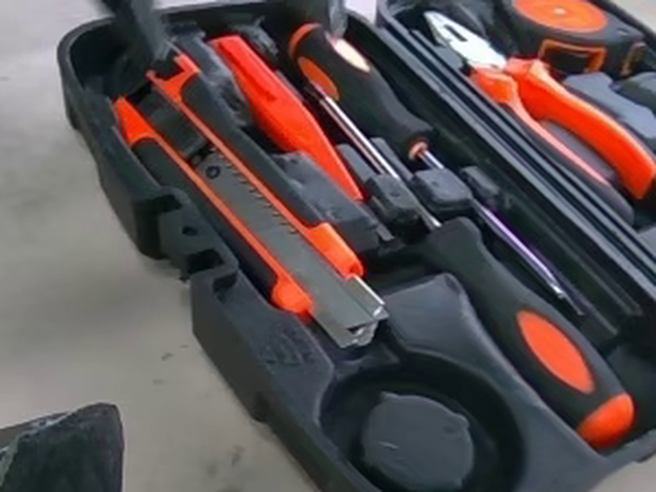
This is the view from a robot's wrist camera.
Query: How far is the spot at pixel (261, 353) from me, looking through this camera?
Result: 24.0 centimetres.
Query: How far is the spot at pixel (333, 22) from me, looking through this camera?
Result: 35.4 centimetres.
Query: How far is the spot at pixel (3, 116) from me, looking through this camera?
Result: 32.1 centimetres.
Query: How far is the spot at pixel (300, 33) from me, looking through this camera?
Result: 36.3 centimetres.
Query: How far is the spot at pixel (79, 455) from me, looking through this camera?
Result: 8.8 centimetres.
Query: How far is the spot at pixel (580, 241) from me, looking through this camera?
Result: 29.7 centimetres.
